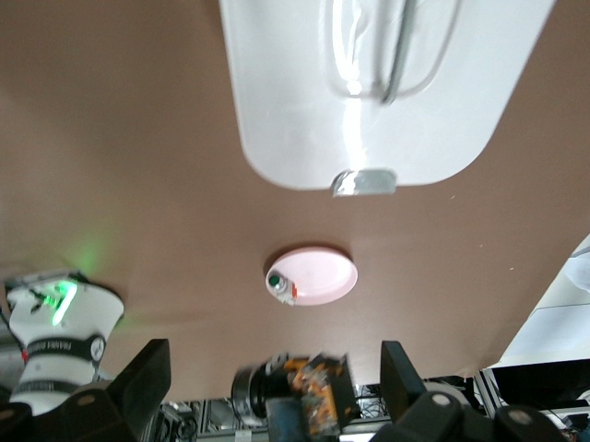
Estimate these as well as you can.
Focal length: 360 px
<question>please estimate depth for the point at column 352, row 106
Measure in centimetres. Number only.</question>
<answer>30.1</answer>
<question>How far from the camera would you say the point at column 311, row 403 is? Measure in centimetres. Number only.</question>
<answer>25.9</answer>
<question>If I'm looking through this camera, how far away is the point at column 212, row 182? Measure in centimetres. Number only.</question>
<answer>54.3</answer>
